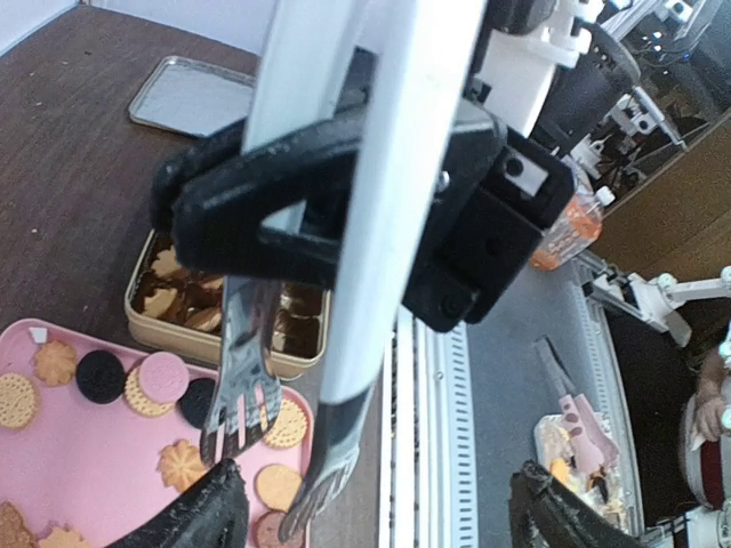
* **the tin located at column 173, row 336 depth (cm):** 29
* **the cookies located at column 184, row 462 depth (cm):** 27
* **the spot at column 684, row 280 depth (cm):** 197
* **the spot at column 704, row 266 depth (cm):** 186
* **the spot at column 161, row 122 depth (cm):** 43
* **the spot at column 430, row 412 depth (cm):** 42
